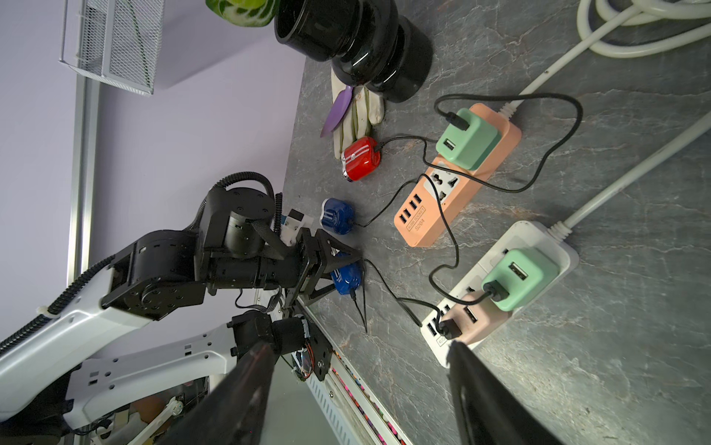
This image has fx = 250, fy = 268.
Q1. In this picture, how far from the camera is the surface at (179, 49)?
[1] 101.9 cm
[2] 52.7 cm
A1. [2] 52.7 cm

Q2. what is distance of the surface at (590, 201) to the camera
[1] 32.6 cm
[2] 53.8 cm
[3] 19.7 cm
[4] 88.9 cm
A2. [3] 19.7 cm

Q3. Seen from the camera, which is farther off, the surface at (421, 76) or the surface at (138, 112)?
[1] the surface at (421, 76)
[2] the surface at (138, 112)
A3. [2] the surface at (138, 112)

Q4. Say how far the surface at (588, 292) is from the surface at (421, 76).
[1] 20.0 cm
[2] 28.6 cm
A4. [2] 28.6 cm

